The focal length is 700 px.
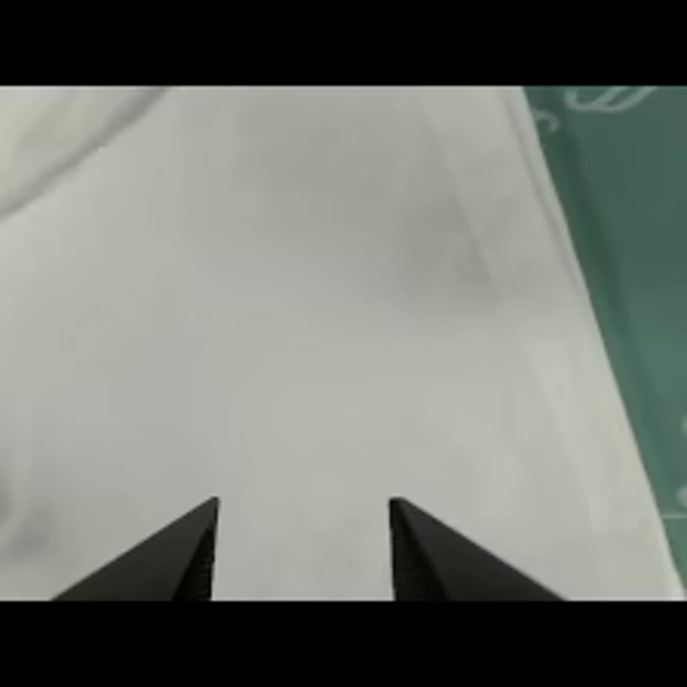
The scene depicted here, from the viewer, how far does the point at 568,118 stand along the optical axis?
7.51 inches

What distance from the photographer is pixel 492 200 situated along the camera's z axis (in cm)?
20.8

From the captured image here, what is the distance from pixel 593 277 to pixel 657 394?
0.038m

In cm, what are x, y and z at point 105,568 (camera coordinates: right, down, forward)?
(-3.9, 3.8, 14.4)

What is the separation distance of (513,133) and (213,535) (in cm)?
13.9

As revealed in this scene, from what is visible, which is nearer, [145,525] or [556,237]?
[556,237]

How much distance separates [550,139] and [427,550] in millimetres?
118

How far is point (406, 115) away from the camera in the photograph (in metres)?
0.215

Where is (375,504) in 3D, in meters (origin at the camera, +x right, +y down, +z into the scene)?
(0.030, 0.047, 0.269)

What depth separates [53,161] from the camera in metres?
0.308

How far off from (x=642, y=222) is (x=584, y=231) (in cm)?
1.5

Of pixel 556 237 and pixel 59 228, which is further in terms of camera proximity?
pixel 59 228

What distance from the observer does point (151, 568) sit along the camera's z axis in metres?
0.143

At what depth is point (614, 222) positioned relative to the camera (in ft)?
0.631

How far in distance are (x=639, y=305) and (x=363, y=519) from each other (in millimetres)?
129

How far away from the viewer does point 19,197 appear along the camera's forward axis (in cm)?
32.5

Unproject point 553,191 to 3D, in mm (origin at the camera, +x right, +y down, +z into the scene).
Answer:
(72, -53, 198)

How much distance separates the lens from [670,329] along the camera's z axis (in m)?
0.193

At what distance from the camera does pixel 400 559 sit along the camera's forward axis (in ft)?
0.595

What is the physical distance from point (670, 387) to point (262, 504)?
0.553 feet

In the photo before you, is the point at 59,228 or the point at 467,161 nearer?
the point at 467,161
